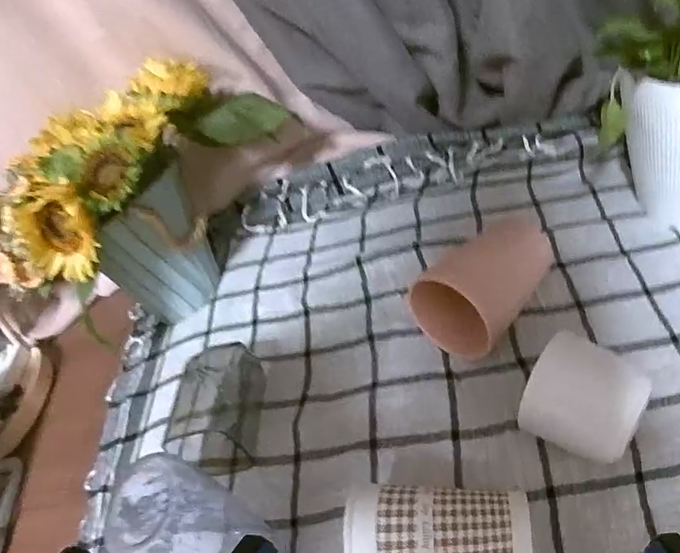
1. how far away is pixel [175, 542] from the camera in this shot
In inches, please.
The camera depth at pixel [175, 542] is 8.2 inches.
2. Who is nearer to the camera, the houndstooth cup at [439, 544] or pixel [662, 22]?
Between the houndstooth cup at [439, 544] and pixel [662, 22], the one more in the foreground is the houndstooth cup at [439, 544].
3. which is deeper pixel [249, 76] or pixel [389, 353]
Seen from the camera, of pixel [249, 76] and pixel [389, 353] the further one is pixel [249, 76].
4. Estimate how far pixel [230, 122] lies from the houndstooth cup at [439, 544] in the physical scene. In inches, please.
The actual distance between the houndstooth cup at [439, 544] and pixel [230, 122] is close to 17.1 inches.
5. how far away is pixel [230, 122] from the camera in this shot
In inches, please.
Looking through the camera, pixel [230, 122] is about 19.2 inches away.
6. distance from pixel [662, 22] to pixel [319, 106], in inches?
The straight-line distance between pixel [662, 22] and pixel [319, 106] is 16.4 inches.
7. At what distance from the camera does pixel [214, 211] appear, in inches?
From the viewpoint of this photo, pixel [214, 211] is 24.6 inches away.
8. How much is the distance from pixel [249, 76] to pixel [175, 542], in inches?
Measured in 3D, the distance from pixel [249, 76] to pixel [175, 542] is 19.2 inches.
